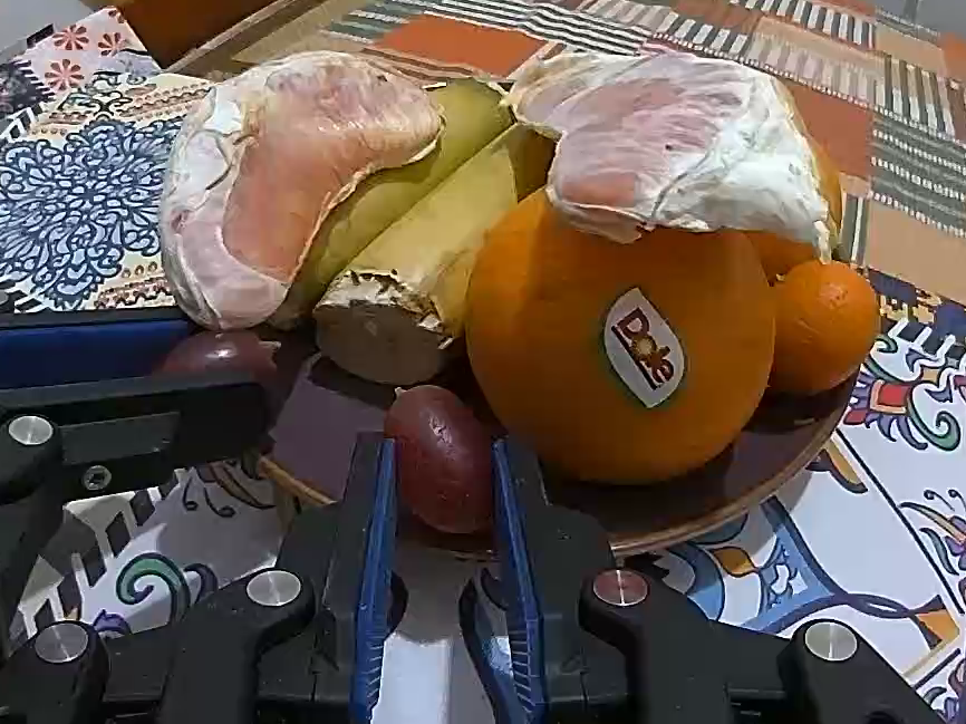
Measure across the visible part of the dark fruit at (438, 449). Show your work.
True size ≈ 2.8 cm
Opposite edges: (436, 386), (441, 535)
Size in the image = √((441 - 436)² + (535 - 386)²) = 149 px
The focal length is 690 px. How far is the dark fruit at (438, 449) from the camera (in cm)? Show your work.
Distance from the camera = focal length · true size / size in the image = 690 · 2.8 / 149 = 13.0 cm
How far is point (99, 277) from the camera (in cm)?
22.4
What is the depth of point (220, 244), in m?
0.13
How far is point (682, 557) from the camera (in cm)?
14.2
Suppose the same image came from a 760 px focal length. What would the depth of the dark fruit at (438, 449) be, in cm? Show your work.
Distance from the camera = focal length · true size / size in the image = 760 · 2.8 / 149 = 14.3 cm
